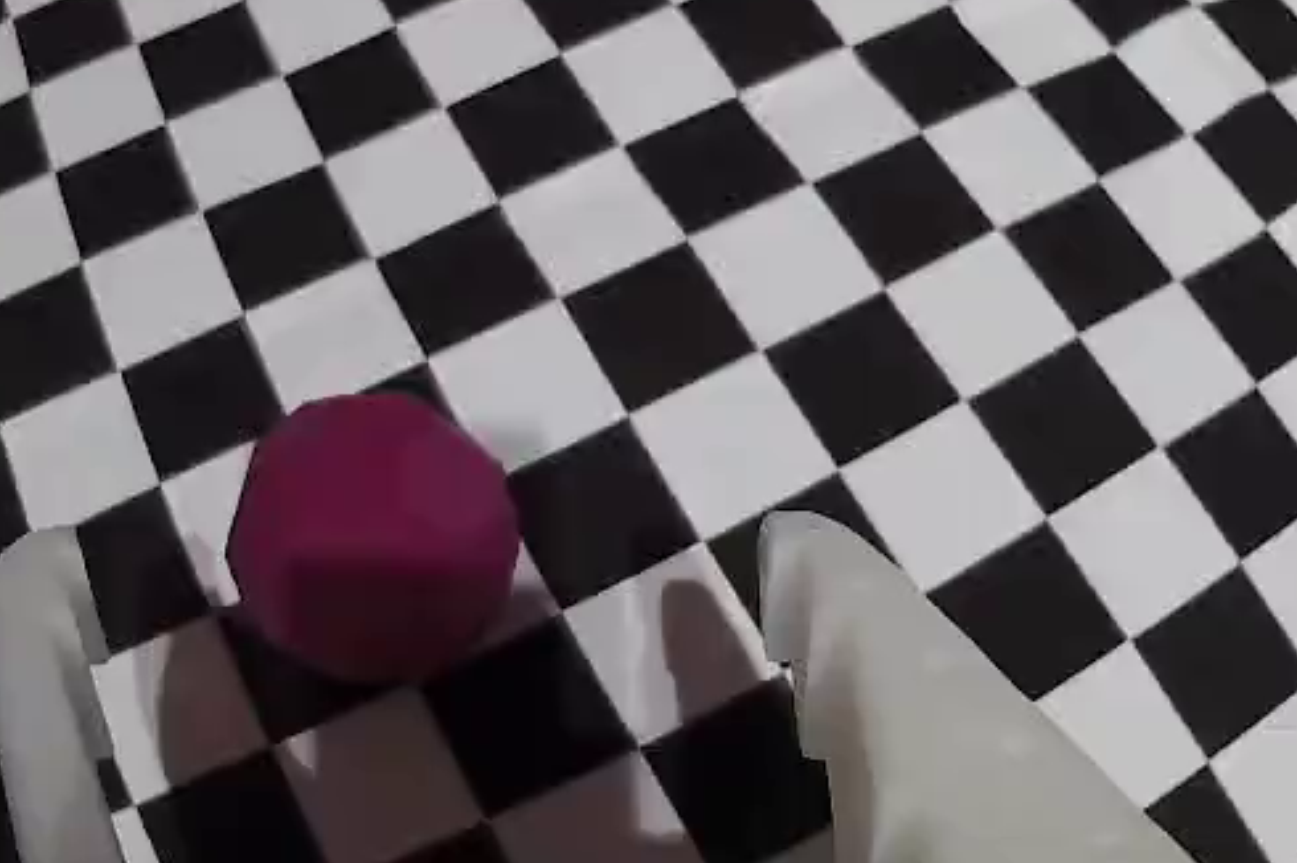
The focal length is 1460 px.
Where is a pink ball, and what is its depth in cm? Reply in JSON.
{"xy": [371, 544], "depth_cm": 15.4}
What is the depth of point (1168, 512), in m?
0.183
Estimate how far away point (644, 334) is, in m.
0.199
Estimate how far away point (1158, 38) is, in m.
0.227
